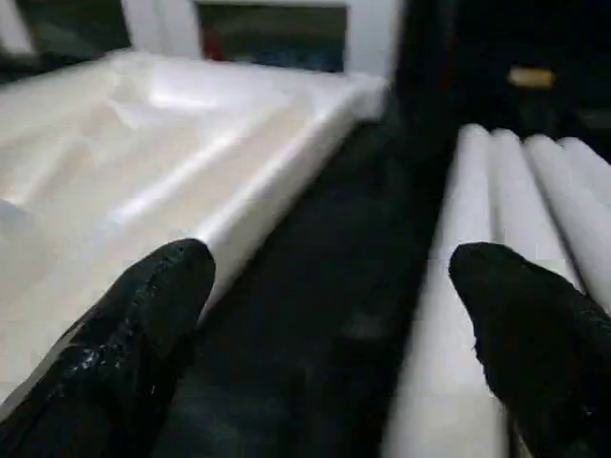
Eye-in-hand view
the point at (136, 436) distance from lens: 2.6 inches
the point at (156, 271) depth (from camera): 3.1 inches
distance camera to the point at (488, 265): 3.4 inches
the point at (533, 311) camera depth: 2.8 inches
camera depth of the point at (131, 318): 2.7 inches
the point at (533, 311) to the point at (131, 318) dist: 2.9 inches
